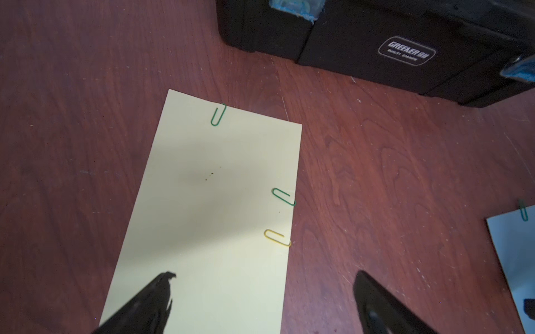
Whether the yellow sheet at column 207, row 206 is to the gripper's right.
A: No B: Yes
A
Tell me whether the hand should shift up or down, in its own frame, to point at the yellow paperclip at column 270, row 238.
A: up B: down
B
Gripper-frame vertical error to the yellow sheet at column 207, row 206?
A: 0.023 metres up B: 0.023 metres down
B
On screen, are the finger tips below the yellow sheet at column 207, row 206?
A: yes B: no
A
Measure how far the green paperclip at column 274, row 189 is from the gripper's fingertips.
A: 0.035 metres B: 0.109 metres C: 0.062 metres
B
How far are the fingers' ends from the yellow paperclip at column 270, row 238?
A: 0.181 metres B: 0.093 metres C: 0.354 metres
B
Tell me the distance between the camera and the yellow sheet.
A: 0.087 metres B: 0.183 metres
B
